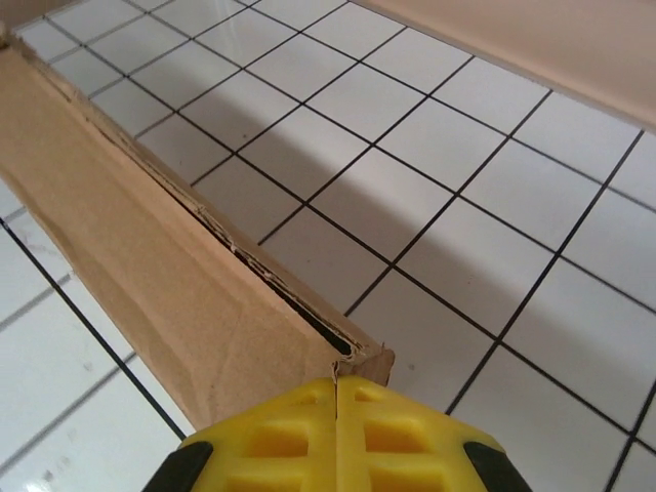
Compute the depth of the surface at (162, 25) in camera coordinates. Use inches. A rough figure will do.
Looks like 21 in.
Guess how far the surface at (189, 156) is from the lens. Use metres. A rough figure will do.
It's about 0.41 m away.
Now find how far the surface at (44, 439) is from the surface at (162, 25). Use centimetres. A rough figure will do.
Roughly 51 cm in a straight line.
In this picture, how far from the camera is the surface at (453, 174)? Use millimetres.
Approximately 389 mm.
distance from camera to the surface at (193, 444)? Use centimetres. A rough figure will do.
It's 6 cm away.
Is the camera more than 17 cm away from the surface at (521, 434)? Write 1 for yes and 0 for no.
1
